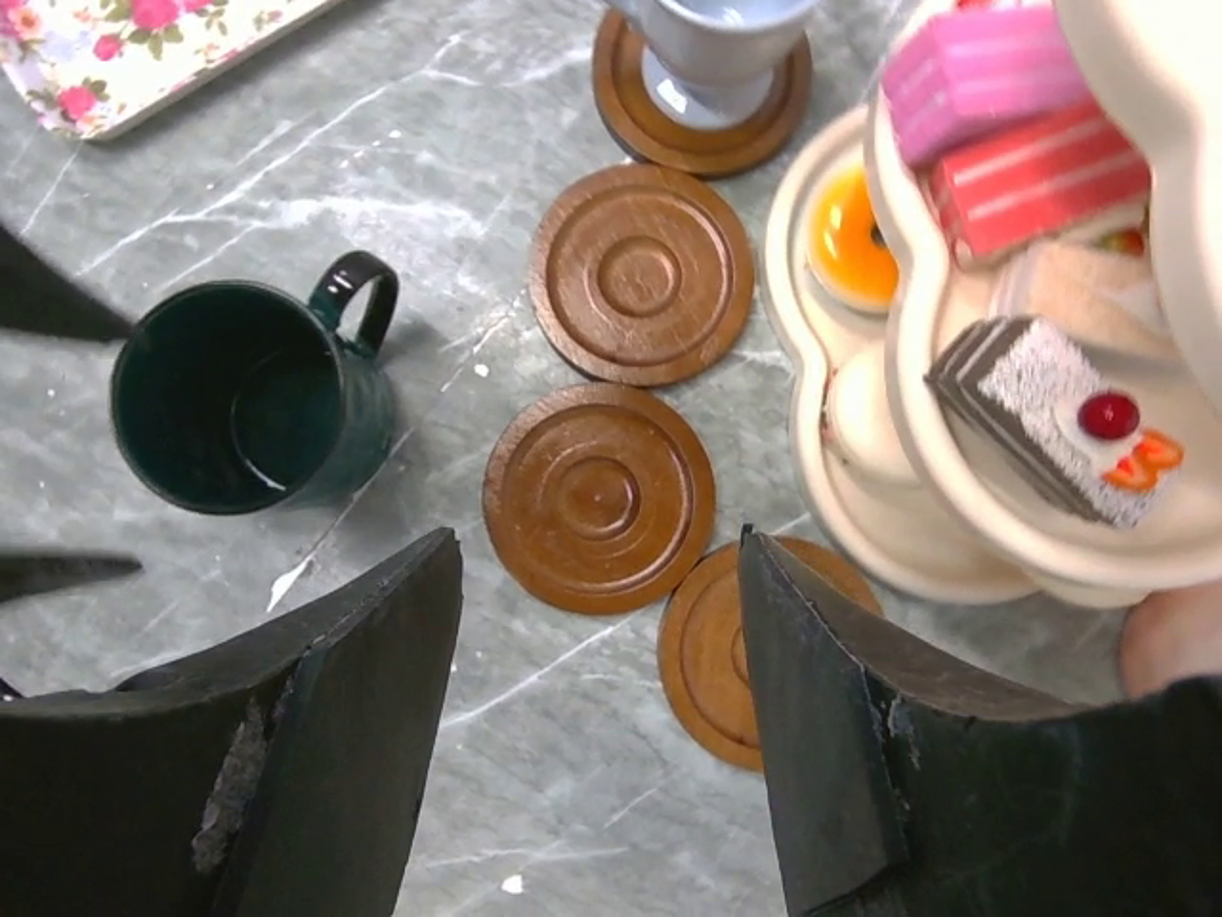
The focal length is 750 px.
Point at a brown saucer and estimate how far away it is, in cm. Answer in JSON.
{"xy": [600, 495], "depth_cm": 35.8}
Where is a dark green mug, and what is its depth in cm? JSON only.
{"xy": [249, 409], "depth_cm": 35.7}
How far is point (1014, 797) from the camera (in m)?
0.049
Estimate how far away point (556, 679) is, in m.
0.357
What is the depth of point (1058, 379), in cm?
20.1
